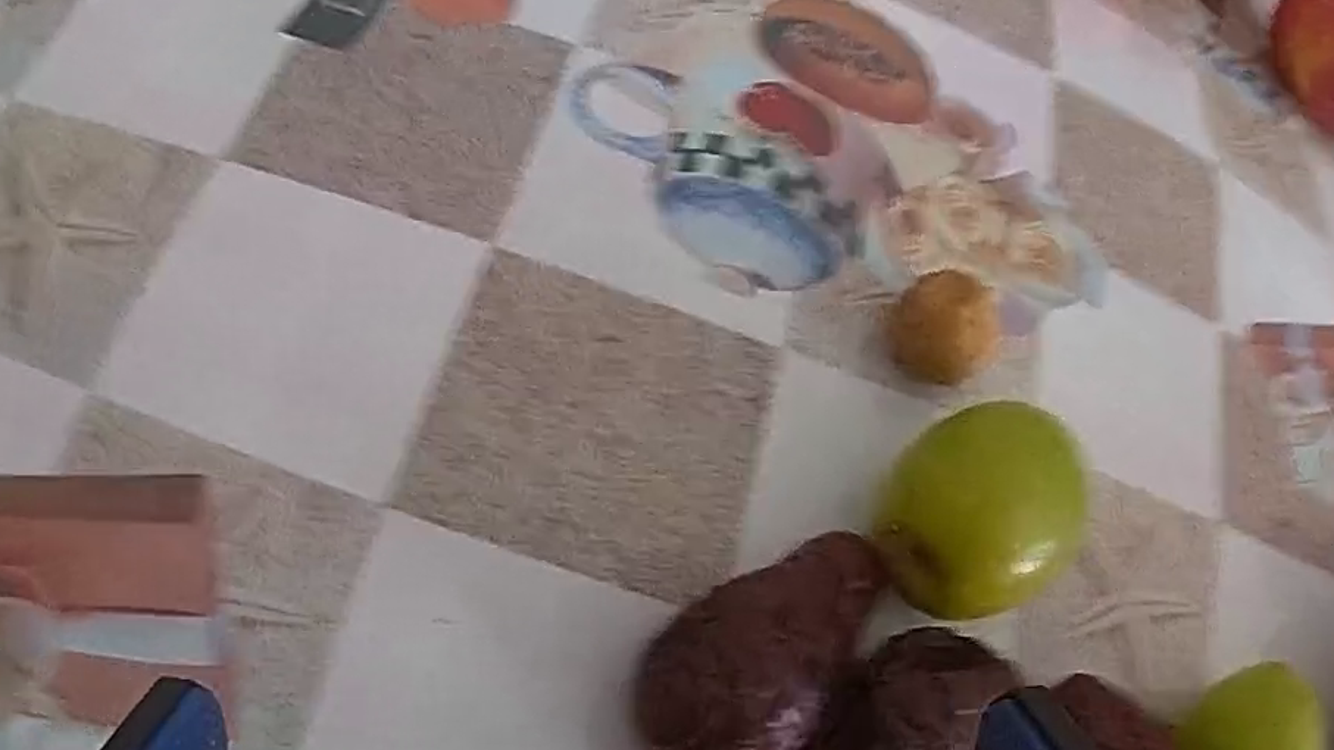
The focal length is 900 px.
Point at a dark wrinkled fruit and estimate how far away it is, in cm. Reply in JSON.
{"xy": [737, 675], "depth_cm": 13.2}
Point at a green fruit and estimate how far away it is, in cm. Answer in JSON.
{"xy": [983, 511], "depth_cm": 14.6}
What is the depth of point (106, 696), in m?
0.140
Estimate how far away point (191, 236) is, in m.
0.174
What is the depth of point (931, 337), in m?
0.178
